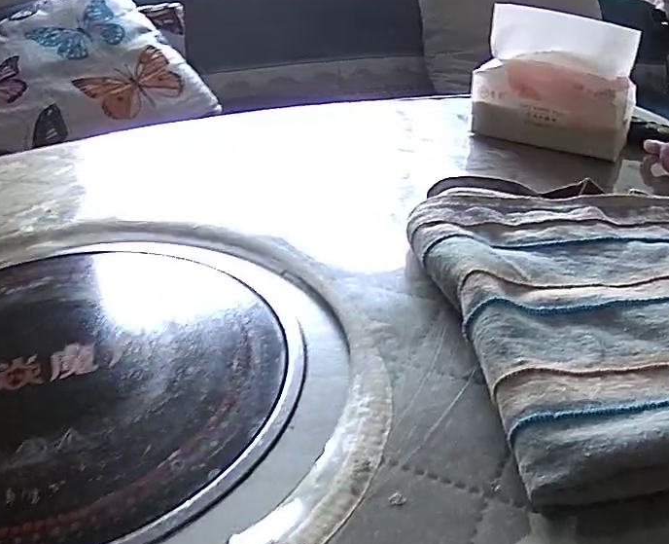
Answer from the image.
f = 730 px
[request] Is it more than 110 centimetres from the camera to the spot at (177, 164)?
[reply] Nope
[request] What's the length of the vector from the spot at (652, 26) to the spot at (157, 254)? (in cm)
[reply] 229.8 centimetres
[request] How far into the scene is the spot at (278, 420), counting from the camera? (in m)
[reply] 0.258 metres
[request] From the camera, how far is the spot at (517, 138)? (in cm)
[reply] 55.7 centimetres
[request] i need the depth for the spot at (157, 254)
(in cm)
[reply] 38.3 centimetres
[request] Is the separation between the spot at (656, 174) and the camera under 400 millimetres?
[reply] Nope
